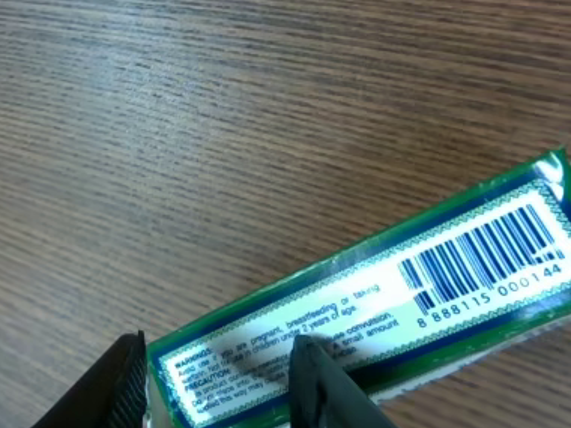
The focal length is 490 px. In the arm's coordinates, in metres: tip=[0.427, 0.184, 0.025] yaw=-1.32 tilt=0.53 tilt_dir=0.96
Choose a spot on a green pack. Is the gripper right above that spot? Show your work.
Green pack: at (534, 248)
Going straight down, the gripper lands at: (221, 352)
Gap right in the image: about 0.053 m
Gap up in the image: about 0.025 m
Image right, in the arm's axes = (cos(yaw), sin(yaw)) = (cos(-1.32), sin(-1.32)) = (0.248, -0.969)
Image up, in the arm's axes = (-sin(yaw), cos(yaw)) = (0.969, 0.248)
Move = gap right * image right + gap up * image up = 0.053 * (0.248, -0.969) + 0.025 * (0.969, 0.248) = (0.037, -0.045) m
Target = tip + move = (0.427, 0.184) + (0.037, -0.045) = (0.464, 0.139) m
Distance to move = sqrt(0.037^2 + (-0.045)^2) = 0.058 m
Lined up (within 0.02 m)? 0.058 >= 0.02, so no
